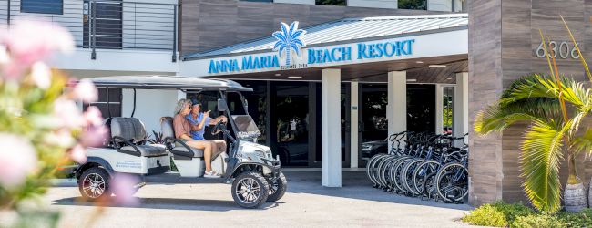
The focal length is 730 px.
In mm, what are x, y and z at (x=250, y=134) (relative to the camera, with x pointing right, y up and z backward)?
(-734, -333, -11875)

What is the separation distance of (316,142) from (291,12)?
12.2 ft

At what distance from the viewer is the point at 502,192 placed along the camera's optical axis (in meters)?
11.1

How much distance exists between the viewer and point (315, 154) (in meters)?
20.5

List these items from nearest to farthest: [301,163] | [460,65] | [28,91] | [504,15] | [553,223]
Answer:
[28,91], [553,223], [504,15], [460,65], [301,163]

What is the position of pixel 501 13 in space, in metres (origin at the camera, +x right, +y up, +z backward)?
(3.16, 1.55, -11.22)

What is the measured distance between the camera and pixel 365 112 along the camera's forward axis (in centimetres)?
2141

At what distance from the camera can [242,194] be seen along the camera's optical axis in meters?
11.5

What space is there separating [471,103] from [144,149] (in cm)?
541

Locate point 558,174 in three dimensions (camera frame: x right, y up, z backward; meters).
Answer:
(4.01, -0.92, -11.12)

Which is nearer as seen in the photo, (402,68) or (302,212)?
(302,212)

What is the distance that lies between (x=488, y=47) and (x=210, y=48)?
887 centimetres

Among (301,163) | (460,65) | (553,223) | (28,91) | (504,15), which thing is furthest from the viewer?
(301,163)

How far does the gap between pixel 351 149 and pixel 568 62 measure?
401 inches

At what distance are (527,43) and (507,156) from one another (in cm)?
178

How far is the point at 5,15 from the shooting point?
18203 mm

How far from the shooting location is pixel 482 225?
32.7 feet

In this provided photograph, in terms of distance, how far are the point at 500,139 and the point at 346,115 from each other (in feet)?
32.6

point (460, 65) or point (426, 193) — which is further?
point (460, 65)

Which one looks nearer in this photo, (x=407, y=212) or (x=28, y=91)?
(x=28, y=91)

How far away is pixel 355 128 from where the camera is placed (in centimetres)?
2103

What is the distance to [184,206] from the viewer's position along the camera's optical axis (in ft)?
39.4

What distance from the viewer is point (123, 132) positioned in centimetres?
1197
